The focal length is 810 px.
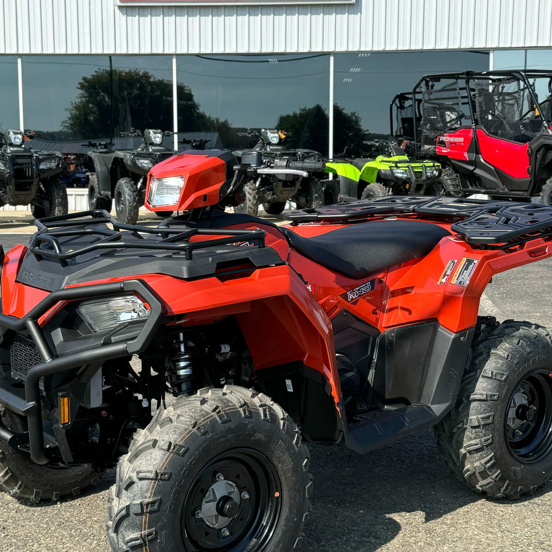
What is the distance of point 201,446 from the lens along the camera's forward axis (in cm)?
250

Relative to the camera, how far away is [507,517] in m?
3.33

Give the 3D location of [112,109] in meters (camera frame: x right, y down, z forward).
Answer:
(-3.39, -3.46, 16.65)

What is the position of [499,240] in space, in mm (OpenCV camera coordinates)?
(918, -145, 3362)

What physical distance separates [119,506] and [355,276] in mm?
1338

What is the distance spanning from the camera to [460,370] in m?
3.38

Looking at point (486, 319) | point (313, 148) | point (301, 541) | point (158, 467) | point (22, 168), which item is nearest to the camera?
point (158, 467)

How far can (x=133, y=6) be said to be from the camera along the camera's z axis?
1601 centimetres

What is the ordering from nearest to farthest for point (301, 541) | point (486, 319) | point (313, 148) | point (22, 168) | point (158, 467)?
point (158, 467)
point (301, 541)
point (486, 319)
point (22, 168)
point (313, 148)

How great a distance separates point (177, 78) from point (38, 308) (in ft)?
47.7

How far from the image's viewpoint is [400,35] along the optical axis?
16.3 metres

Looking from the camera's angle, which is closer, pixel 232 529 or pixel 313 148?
pixel 232 529

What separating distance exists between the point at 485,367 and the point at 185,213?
141cm

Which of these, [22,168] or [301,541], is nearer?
[301,541]

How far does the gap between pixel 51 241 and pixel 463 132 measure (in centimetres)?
1120

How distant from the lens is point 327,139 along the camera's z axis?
55.2 ft

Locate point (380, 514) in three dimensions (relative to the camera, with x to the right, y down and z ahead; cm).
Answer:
(42, 97, 335)

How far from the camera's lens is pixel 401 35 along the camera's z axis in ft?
53.3

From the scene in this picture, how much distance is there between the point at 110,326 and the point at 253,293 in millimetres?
472

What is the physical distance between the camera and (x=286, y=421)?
2.70 metres

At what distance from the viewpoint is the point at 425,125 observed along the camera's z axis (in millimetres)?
14126

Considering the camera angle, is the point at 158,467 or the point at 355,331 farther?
the point at 355,331

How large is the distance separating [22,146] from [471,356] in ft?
35.9
